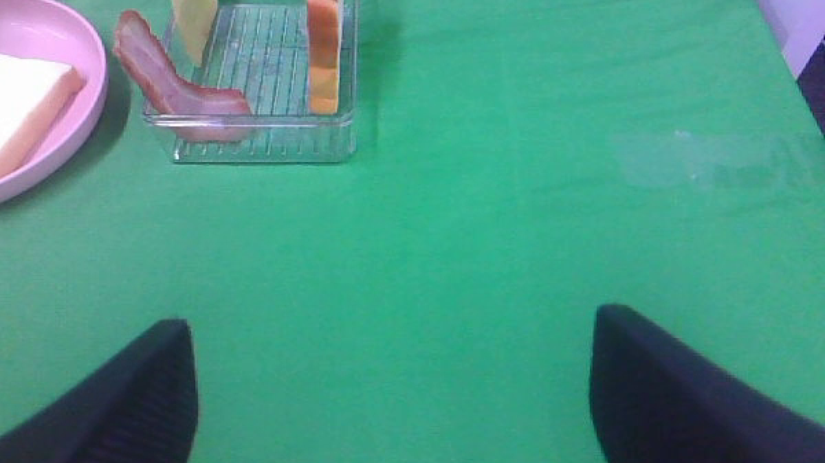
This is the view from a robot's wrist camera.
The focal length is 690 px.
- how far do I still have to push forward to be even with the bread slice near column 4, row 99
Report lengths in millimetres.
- about 354 mm
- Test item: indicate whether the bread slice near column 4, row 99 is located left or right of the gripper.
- left
